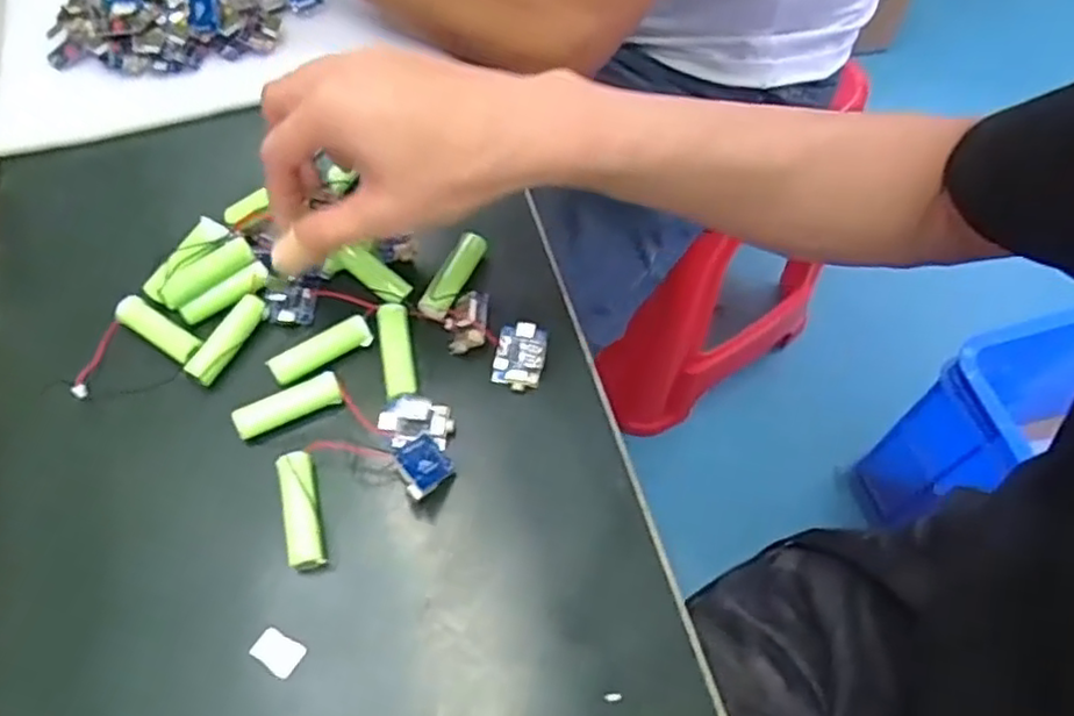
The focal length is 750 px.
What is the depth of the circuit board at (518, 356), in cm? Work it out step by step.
Endpoints: (518, 321), (518, 391)
Physical size ≈ 3.4 cm
Apparent size = 391 - 321 = 70 px
Distance = focal length · physical size / apparent size = 750 · 3.4 / 70 = 36.4 cm
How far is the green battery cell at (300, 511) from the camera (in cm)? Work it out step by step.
Endpoints: (291, 451), (309, 570)
Physical size ≈ 5.3 cm
Apparent size = √((309 - 291)² + (570 - 451)²) = 120 px
Distance = focal length · physical size / apparent size = 750 · 5.3 / 120 = 33.1 cm
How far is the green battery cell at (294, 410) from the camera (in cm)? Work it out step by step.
Endpoints: (233, 425), (339, 384)
Physical size ≈ 5.4 cm
Apparent size = √((339 - 233)² + (425 - 384)²) = 114 px
Distance = focal length · physical size / apparent size = 750 · 5.4 / 114 = 35.5 cm
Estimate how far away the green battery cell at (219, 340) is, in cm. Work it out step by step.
Endpoints: (260, 299), (194, 379)
Physical size ≈ 5.2 cm
Apparent size = √((260 - 194)² + (379 - 299)²) = 104 px
Distance = focal length · physical size / apparent size = 750 · 5.2 / 104 = 37.5 cm
